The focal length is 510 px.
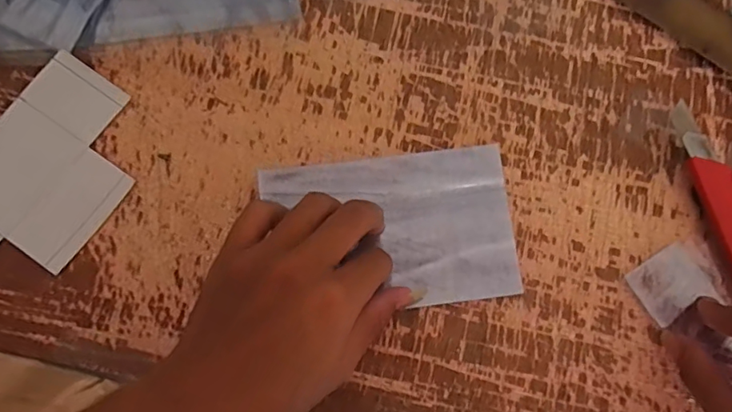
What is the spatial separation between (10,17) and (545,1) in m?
0.396

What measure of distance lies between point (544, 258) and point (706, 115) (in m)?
0.171

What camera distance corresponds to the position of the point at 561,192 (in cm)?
35.2

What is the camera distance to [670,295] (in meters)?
0.326

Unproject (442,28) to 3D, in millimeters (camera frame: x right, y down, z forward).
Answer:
(60, -137, 393)

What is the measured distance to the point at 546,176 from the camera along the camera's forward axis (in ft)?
1.167

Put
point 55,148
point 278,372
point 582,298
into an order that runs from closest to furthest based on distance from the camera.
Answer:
point 278,372 < point 582,298 < point 55,148

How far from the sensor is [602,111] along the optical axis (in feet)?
1.208

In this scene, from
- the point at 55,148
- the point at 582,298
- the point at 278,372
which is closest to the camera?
the point at 278,372

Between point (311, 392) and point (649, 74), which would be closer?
point (311, 392)

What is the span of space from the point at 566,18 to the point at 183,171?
312 millimetres

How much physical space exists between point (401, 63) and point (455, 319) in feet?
0.633

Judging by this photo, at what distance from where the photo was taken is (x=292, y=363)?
0.788 ft

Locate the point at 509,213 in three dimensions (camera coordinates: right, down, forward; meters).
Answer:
(0.101, 0.005, 0.348)

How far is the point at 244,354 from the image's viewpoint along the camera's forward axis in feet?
0.799

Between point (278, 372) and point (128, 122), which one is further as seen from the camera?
point (128, 122)

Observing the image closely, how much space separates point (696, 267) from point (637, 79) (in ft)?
0.482

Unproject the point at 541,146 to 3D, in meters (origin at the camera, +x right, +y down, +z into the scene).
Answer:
(0.128, -0.043, 0.362)

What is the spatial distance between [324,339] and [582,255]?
0.641 ft

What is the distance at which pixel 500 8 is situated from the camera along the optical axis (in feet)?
1.304

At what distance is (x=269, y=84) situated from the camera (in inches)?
15.08

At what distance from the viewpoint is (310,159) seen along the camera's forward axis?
14.38 inches
